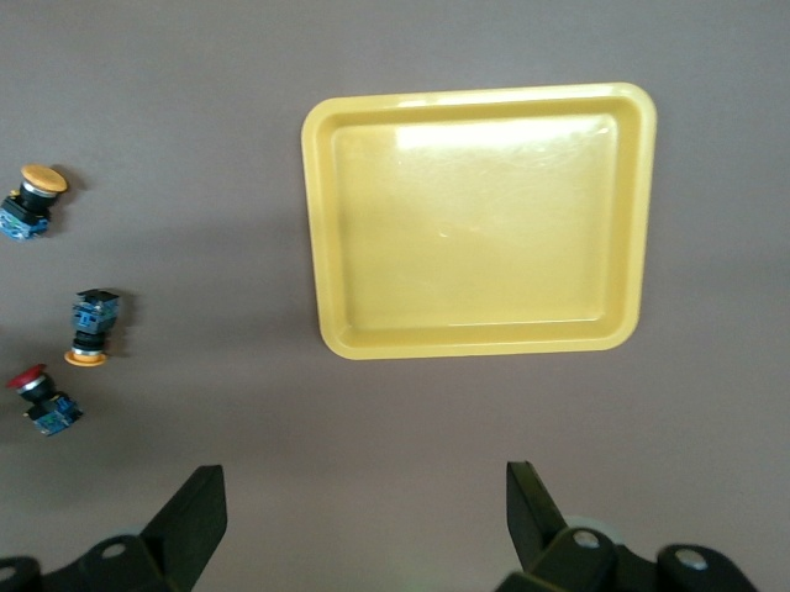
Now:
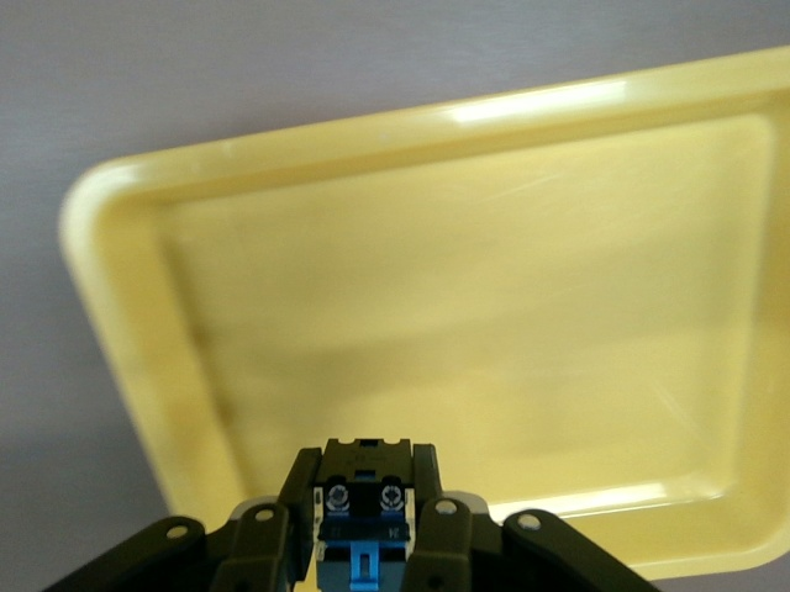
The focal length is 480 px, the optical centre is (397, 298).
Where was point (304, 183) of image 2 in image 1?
[407, 124]
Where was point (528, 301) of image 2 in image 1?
[503, 194]
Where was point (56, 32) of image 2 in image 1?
[313, 48]
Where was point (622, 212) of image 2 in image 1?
[549, 154]
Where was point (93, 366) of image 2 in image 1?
[286, 206]
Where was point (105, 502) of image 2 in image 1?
[271, 287]
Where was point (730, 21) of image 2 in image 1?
[596, 74]
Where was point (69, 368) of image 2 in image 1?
[274, 205]
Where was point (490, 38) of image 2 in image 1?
[495, 70]
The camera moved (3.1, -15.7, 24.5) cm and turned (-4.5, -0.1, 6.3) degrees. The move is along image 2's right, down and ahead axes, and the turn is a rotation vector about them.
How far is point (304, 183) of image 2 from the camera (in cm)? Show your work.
In image 1: (407, 124)
Lens distortion: small
Corrected for the turn = (407, 124) rotated by (4.5, 0.1, -6.3) degrees = (386, 80)
Disparity in y = 80 - 183 = -103 px
Pixels from centre = 80 - 298 = -218 px
Depth = (focal length × move down - pixels from centre × move ahead) / disparity = (480 × (-15.7) - (-218) × 24.5) / (-103) = (-7536 - (-5341)) / (-103) = -2195 / (-103) = 21.3 cm
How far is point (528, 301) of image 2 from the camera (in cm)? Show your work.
In image 1: (503, 194)
Lens distortion: small
Corrected for the turn = (503, 194) rotated by (4.5, 0.1, -6.3) degrees = (492, 142)
Disparity in y = 142 - 301 = -159 px
Pixels from centre = 142 - 298 = -156 px
Depth = (focal length × move down - pixels from centre × move ahead) / disparity = (480 × (-15.7) - (-156) × 24.5) / (-159) = (-7536 - (-3822)) / (-159) = -3714 / (-159) = 23.4 cm
